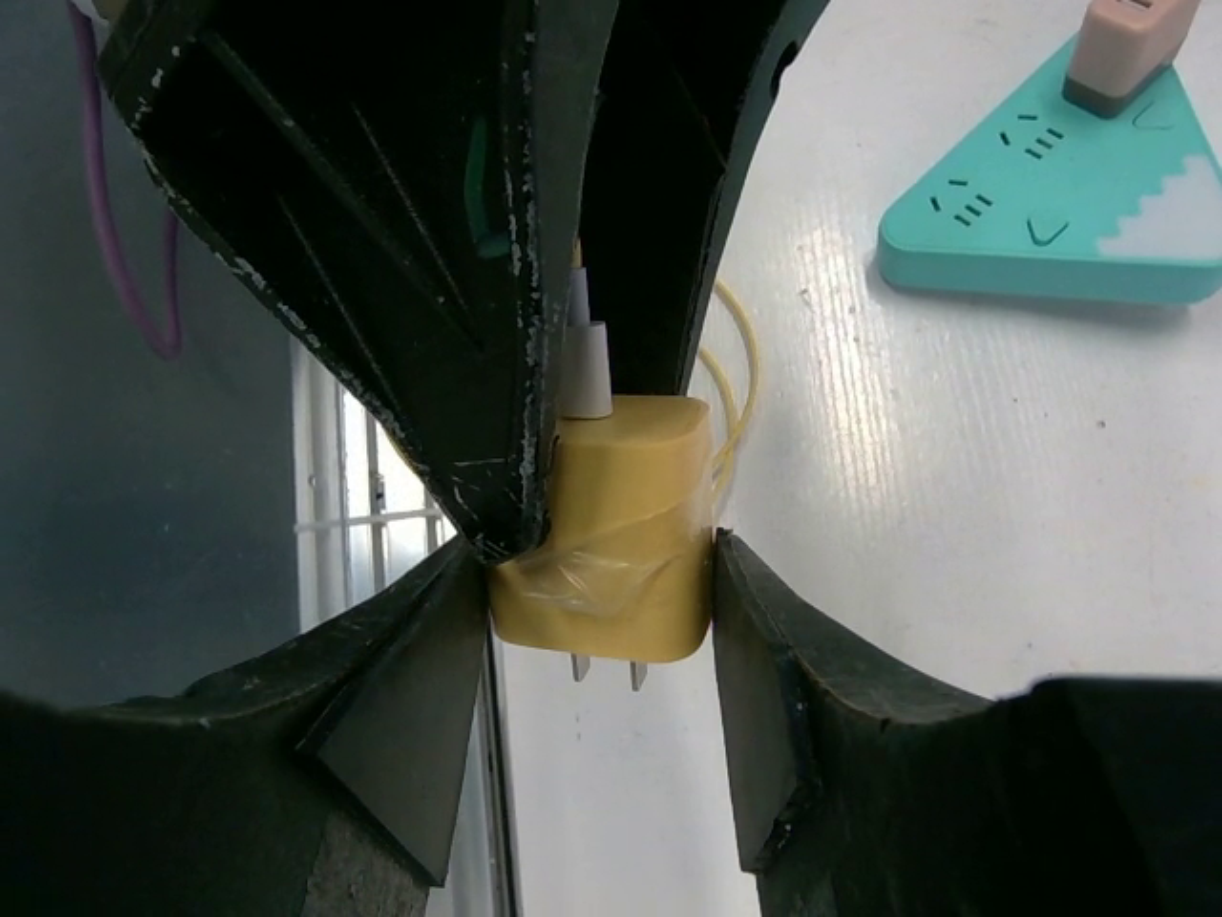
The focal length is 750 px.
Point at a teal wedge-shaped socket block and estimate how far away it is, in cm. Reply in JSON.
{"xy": [1070, 201], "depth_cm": 30.5}
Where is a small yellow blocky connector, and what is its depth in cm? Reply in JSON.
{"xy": [608, 516], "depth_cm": 12.3}
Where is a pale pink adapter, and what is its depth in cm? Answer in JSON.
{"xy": [1131, 48], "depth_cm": 28.0}
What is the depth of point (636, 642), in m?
0.132
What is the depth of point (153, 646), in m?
0.383
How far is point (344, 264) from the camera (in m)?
0.108
